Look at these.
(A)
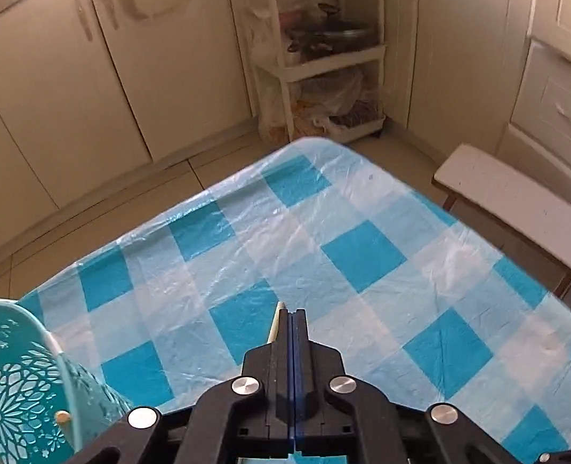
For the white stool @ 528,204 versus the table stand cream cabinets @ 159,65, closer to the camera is the white stool.
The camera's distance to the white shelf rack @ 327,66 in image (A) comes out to 31 inches.
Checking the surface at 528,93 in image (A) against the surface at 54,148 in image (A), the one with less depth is the surface at 528,93 in image (A).
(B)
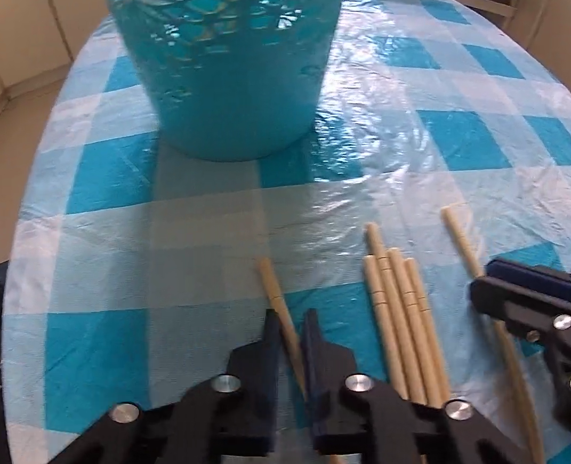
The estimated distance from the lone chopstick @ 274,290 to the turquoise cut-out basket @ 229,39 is 4 inches.
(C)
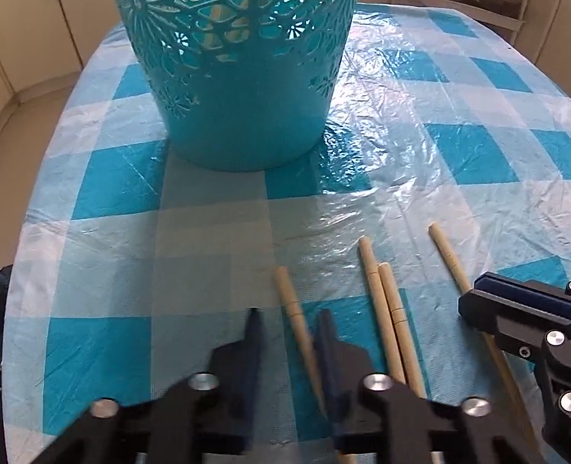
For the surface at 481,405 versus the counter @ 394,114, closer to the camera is the surface at 481,405.
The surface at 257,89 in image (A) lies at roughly 36 inches from the camera.
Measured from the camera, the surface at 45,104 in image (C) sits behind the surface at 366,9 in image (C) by 25 inches.
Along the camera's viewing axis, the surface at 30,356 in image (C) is 4 inches out.
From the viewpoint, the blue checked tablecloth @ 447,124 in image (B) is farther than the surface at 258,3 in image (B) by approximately 4 inches.
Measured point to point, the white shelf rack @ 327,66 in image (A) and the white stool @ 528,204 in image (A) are 24 inches apart.
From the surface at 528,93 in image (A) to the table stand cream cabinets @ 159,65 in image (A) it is 37 inches.
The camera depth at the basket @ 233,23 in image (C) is 4 inches.
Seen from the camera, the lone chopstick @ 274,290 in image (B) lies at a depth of 5 inches.
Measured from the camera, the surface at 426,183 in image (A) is 36 inches away.
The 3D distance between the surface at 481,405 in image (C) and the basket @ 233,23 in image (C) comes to 6 inches.
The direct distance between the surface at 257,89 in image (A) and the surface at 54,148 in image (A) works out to 25 inches.
